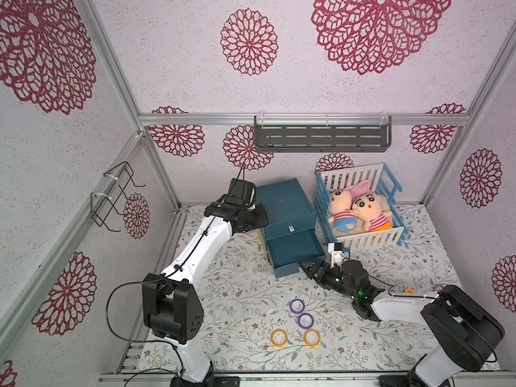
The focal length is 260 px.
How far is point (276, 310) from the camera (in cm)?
91.5
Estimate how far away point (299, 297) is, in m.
0.946
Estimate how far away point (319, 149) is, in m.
0.970
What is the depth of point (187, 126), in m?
0.985
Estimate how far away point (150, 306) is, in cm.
48.3
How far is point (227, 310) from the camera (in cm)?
91.3
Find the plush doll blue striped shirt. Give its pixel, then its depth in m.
(345, 221), 1.034 m
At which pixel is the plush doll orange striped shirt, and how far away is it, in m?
(368, 207), 1.026 m
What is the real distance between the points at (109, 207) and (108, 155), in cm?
17.7
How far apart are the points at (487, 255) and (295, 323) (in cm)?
70.2
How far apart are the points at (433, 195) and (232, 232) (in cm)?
101.3
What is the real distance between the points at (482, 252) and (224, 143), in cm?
103.5
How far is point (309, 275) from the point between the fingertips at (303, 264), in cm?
9.5
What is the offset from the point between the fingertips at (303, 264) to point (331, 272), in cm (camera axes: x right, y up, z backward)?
8.0, -1.2, 8.1
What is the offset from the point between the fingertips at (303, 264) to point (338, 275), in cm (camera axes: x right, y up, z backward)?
10.0, -1.9, 9.2
